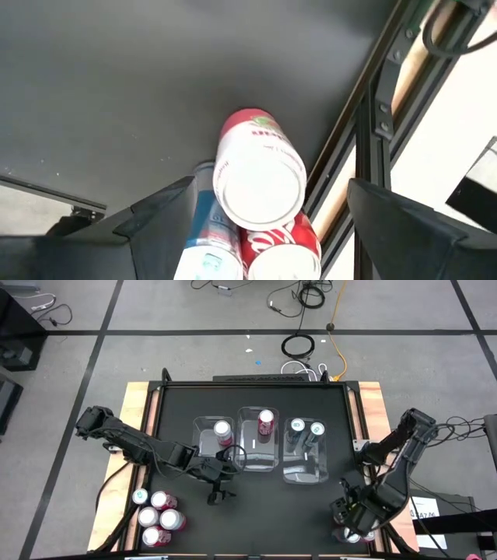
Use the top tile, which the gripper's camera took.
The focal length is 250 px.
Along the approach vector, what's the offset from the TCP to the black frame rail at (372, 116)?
13.6 centimetres
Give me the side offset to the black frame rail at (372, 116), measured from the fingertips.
right: 10.5 centimetres
